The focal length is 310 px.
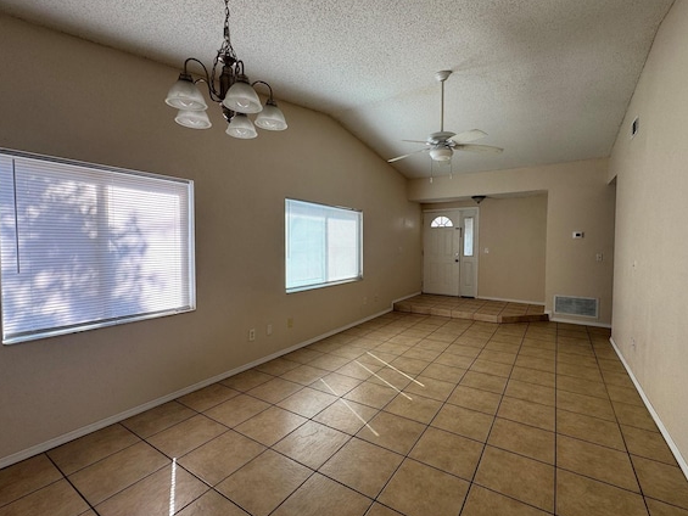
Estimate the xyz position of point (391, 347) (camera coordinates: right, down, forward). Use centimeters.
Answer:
(67, 123, 417)

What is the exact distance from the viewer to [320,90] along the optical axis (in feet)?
11.7

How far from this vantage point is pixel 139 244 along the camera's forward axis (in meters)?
2.69

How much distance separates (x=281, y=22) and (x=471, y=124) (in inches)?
112

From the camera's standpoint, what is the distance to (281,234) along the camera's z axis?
152 inches

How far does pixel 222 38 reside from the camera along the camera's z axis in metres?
2.53

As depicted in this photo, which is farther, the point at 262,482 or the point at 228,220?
the point at 228,220

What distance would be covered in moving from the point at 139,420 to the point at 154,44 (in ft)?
9.88

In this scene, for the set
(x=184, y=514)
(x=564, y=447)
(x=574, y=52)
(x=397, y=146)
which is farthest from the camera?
(x=397, y=146)

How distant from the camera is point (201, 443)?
2.27 meters

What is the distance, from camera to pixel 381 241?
587cm

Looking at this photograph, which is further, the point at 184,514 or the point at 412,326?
the point at 412,326

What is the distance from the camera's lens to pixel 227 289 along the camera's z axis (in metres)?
3.30

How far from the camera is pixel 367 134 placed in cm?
490

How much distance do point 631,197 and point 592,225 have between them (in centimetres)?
199

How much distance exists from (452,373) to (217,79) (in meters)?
3.93

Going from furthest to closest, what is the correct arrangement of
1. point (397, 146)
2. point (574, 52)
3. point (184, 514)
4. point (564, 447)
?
point (397, 146), point (574, 52), point (564, 447), point (184, 514)

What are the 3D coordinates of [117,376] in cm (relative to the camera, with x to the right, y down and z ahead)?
(-179, 94, 256)

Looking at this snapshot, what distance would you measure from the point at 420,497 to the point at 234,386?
2.09 metres

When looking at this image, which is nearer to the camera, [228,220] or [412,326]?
[228,220]

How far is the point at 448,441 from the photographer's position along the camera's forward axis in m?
2.17

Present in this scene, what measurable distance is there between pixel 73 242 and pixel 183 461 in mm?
1724

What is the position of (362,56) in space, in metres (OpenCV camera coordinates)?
(0.18, -1.89, 2.86)
